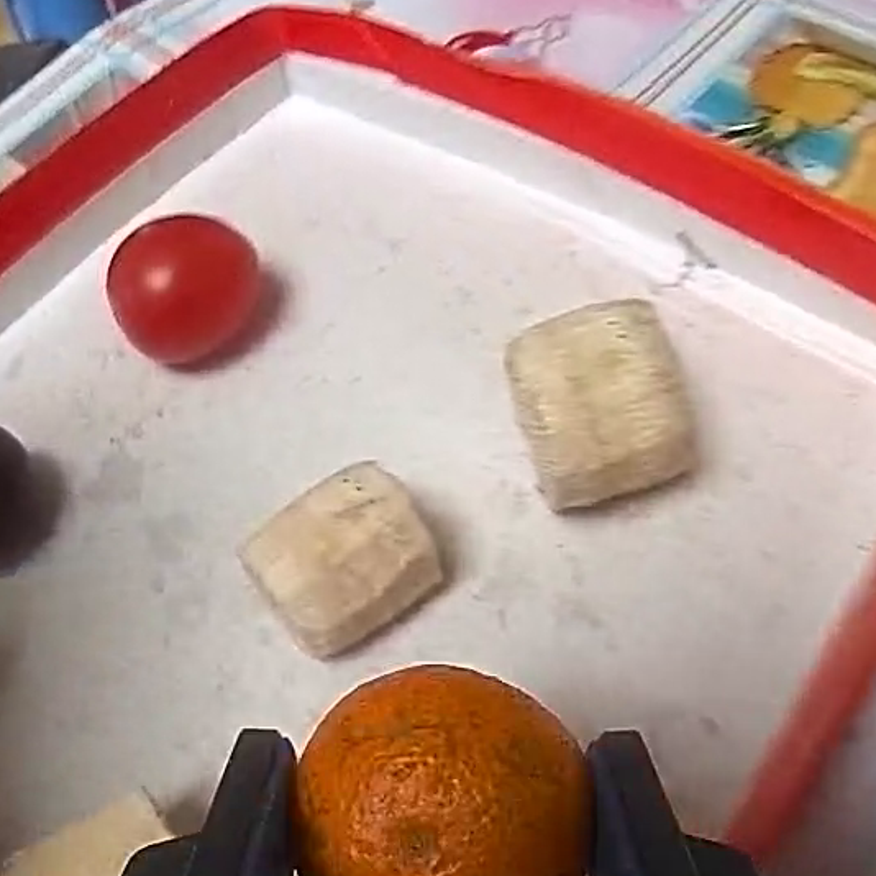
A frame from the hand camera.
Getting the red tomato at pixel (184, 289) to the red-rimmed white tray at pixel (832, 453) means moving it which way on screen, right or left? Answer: right
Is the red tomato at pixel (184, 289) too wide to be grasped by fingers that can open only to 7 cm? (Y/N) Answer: N.
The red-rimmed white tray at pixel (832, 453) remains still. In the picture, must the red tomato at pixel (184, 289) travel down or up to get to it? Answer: down
